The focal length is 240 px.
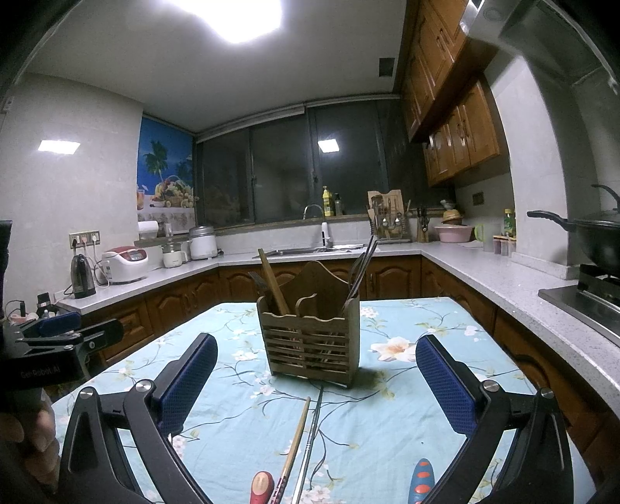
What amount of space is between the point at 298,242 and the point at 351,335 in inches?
72.59

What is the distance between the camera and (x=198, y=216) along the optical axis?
244.8 centimetres

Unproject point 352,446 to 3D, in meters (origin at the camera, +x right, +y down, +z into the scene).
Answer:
(0.043, 0.209, 0.217)

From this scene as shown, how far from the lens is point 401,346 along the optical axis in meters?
0.432

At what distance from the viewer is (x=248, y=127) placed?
7.301 feet

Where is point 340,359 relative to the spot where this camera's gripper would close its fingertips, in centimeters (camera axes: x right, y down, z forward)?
(3.7, 10.3, 20.7)

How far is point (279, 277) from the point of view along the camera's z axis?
163.6 centimetres

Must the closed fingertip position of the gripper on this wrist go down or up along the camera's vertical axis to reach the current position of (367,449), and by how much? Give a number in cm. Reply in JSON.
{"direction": "down", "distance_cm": 17.2}

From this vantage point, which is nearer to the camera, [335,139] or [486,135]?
[486,135]

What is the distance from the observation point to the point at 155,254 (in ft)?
5.475

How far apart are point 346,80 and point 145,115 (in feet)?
6.290

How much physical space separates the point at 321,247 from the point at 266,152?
118.5cm

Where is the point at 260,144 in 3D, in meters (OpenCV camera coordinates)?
(-0.570, -1.290, 2.245)

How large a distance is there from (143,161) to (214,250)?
1.130 m

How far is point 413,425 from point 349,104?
2520 millimetres

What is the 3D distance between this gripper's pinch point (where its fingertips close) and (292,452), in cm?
20.0

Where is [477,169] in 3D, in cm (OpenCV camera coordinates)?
(91.7, -54.8, 103.8)

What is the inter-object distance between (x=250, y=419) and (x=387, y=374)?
0.737 feet

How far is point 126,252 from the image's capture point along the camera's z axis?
1.106m

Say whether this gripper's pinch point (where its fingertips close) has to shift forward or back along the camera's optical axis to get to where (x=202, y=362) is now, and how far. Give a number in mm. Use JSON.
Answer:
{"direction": "back", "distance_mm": 42}

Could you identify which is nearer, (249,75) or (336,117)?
(249,75)

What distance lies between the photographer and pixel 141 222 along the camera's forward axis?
5.092 feet

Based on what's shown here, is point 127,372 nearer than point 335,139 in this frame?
Yes

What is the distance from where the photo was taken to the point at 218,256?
219.9cm

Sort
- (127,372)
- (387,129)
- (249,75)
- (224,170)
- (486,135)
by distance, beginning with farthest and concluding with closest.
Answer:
(224,170)
(387,129)
(249,75)
(486,135)
(127,372)

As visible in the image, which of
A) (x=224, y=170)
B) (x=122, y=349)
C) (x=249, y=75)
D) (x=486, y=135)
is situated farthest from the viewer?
(x=224, y=170)

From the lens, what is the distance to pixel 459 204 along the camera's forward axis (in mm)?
1840
